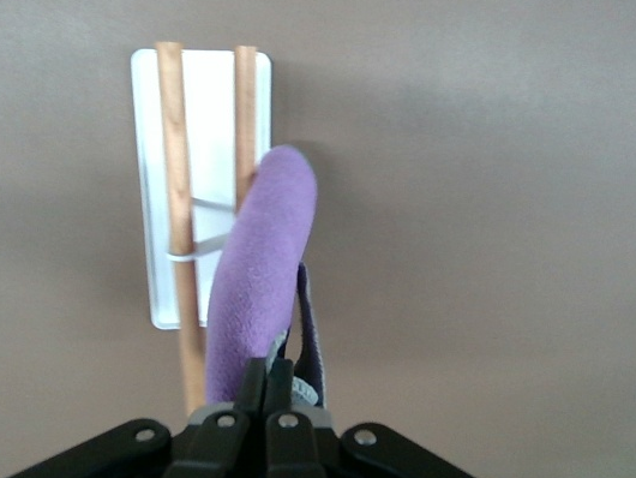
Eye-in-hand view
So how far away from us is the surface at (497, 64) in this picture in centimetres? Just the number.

41.8

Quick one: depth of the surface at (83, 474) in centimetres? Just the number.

9.6

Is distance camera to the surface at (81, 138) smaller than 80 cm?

yes

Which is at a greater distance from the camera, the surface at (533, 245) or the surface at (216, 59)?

surface at (533, 245)

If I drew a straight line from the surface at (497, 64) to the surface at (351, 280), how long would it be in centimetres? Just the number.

23.9

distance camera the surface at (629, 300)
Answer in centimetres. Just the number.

55.0

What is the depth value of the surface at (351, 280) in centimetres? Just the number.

45.8

